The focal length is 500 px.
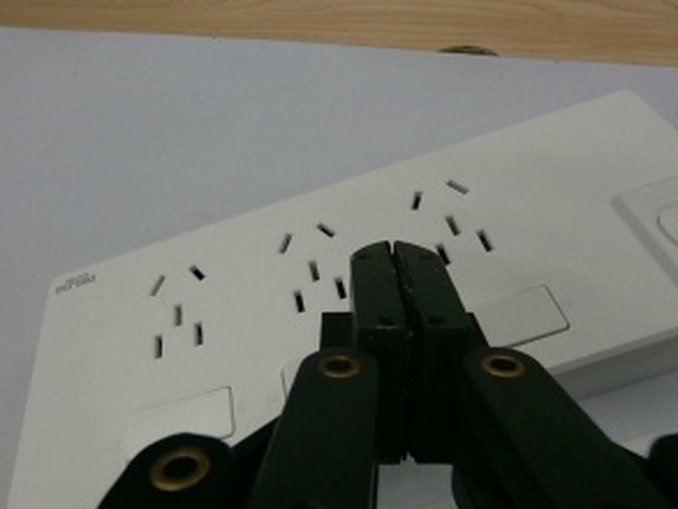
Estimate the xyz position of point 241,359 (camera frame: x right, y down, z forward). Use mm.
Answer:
(-27, 29, 140)

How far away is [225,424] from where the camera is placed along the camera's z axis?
5.02 inches

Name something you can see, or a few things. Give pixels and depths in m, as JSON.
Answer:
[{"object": "power strip", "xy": [507, 262], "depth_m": 0.138}]

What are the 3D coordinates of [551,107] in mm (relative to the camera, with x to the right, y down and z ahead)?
(89, -61, 207)

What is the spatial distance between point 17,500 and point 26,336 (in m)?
0.084

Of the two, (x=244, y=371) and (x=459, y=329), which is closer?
(x=459, y=329)

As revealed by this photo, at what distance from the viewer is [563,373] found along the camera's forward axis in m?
0.120

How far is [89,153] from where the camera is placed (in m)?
0.265

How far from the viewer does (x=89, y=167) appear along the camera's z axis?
25.8cm

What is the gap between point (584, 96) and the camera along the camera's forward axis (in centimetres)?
20.6

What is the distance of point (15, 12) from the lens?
48.3 cm

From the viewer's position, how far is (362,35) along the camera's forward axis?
318 millimetres

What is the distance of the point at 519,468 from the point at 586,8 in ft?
0.997

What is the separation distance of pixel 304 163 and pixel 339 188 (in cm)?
5.6

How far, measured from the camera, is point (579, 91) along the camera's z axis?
20.9cm

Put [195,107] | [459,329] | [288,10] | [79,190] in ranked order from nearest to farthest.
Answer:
[459,329] → [79,190] → [195,107] → [288,10]

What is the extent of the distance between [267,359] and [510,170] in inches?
3.73

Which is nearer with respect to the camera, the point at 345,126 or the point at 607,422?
the point at 607,422
